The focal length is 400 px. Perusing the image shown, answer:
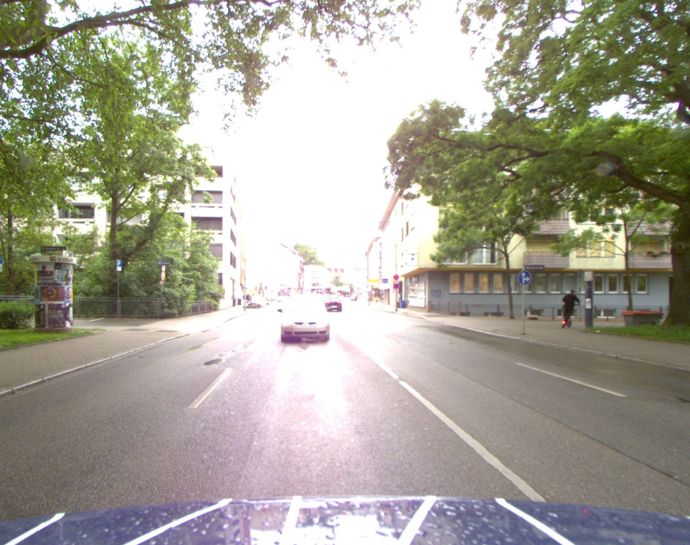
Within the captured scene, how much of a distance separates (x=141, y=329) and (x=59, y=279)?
537 cm

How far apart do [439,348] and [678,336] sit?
801 cm

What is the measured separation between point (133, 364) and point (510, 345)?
12.1m

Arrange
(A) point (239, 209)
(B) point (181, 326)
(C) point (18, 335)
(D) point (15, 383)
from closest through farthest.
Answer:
1. (D) point (15, 383)
2. (C) point (18, 335)
3. (B) point (181, 326)
4. (A) point (239, 209)

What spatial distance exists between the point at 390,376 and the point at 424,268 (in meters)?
27.3

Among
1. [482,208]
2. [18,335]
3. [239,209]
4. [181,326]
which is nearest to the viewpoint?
[18,335]

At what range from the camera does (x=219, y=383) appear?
7.30 meters

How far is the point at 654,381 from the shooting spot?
8865mm

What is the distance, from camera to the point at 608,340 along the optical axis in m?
15.0

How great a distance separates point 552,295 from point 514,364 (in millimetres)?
30507

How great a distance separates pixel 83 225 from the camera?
36.6 m

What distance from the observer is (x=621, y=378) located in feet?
29.2

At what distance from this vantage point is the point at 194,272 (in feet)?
96.1

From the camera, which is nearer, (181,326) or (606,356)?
(606,356)

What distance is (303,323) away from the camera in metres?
12.8

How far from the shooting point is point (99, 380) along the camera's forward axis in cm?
751

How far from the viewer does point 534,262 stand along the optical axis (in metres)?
35.4

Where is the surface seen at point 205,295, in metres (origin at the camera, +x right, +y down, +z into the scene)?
(-14.13, 2.32, 37.87)

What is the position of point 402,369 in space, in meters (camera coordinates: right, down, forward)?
(1.19, 2.14, 8.77)

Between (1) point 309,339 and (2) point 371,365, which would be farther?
(1) point 309,339

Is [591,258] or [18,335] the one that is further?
[591,258]

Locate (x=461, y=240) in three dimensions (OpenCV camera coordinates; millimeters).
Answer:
(6627, -1836, 24636)

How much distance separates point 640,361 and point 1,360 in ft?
52.6
